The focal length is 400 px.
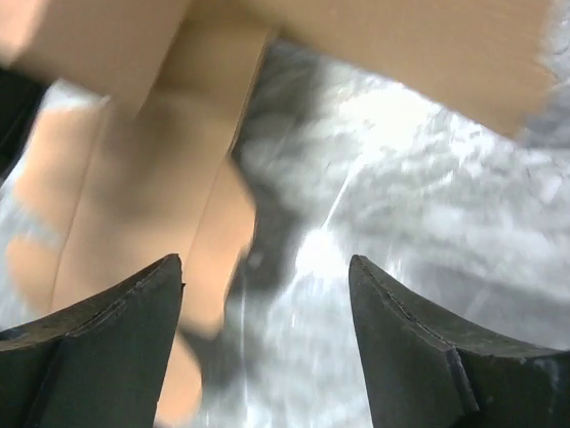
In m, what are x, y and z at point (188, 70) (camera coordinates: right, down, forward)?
(-0.054, -0.080, 0.223)

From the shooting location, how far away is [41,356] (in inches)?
2.45

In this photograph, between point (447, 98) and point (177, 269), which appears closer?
point (177, 269)

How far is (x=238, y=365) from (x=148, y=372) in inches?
5.22

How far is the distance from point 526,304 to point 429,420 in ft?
0.387

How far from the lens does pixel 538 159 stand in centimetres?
15.7

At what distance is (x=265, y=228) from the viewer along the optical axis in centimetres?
21.8

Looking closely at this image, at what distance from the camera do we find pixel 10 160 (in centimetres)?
19.9

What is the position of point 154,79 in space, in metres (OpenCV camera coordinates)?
(-0.051, -0.052, 0.156)

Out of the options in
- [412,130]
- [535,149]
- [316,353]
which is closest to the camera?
[535,149]

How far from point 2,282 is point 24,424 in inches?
14.38

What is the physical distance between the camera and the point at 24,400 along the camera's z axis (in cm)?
5.8

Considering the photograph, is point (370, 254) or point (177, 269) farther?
point (370, 254)

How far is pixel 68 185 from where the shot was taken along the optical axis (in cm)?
27.3

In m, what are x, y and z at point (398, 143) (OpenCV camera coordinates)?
(0.051, -0.032, 0.182)

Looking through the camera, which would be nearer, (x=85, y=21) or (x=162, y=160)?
(x=85, y=21)

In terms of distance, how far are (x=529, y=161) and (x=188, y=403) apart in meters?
0.193

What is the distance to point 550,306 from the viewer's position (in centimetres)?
15.9

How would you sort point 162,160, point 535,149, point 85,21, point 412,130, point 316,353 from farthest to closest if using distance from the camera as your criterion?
point 162,160
point 316,353
point 412,130
point 535,149
point 85,21

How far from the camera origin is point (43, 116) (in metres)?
0.284

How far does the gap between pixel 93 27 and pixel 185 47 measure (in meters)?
0.095

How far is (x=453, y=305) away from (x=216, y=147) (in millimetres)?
140

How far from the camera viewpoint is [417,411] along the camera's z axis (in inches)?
2.97
